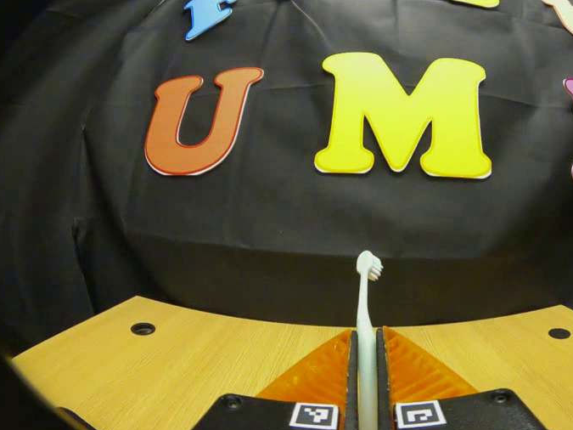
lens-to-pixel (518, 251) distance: 15in
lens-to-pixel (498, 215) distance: 15in
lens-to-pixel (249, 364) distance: 14in
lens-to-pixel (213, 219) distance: 21in
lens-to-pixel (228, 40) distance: 23in
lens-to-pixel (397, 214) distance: 18in
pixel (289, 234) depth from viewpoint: 20in
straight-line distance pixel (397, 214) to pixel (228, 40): 26in
